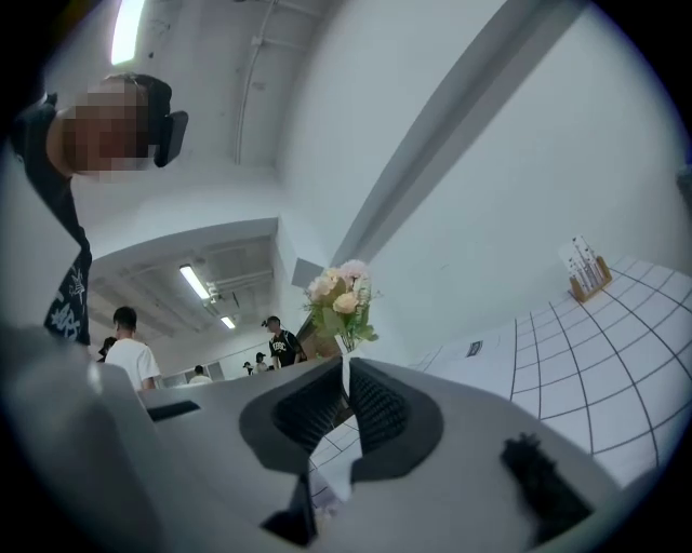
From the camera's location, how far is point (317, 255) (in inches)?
46.10

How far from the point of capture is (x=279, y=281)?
2.822 metres

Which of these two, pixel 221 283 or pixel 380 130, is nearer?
pixel 380 130

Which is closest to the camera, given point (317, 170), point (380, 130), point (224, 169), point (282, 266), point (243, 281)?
point (380, 130)

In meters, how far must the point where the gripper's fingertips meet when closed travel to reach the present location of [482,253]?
0.670

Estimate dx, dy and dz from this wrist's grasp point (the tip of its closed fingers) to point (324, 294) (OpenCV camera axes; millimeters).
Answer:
(-35, -20, 181)

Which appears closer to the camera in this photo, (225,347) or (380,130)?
(380,130)

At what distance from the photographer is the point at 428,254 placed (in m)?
0.703

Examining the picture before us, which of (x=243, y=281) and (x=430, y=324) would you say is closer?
(x=430, y=324)

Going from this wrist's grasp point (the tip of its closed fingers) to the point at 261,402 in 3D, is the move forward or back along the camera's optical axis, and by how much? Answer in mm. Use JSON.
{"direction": "back", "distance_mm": 54}

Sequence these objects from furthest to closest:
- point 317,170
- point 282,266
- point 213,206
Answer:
1. point 282,266
2. point 213,206
3. point 317,170

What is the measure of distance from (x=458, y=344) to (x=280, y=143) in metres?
2.262

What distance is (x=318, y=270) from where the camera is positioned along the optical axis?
1191 mm

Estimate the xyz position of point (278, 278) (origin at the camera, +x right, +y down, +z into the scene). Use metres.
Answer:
(-1.286, 0.037, 2.862)

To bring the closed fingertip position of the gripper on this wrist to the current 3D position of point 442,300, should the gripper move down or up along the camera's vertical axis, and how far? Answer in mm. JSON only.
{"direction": "down", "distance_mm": 62}

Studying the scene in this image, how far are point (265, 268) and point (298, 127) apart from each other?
2.721 metres

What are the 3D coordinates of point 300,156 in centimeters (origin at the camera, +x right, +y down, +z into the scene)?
(-39.8, -99.3, 113.8)

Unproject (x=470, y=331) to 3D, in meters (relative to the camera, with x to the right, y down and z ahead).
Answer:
(0.539, 0.242, 0.599)

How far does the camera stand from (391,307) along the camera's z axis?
96.8 cm

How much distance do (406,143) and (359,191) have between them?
30.6 centimetres

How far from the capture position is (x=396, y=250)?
0.845 meters

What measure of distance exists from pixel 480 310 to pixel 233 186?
6.869 ft

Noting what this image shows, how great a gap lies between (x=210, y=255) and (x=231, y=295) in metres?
1.226

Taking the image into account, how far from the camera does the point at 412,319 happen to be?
86.0cm

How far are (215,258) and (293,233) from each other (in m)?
2.119

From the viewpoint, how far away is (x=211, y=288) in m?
2.474

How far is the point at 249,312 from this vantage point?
4329mm
